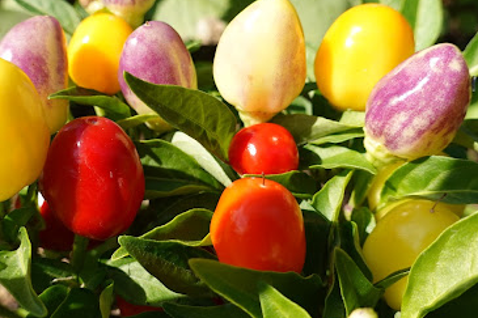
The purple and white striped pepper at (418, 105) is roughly 18 mm across.
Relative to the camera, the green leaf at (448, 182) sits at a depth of 185 mm.
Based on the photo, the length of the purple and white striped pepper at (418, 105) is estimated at 27 mm.
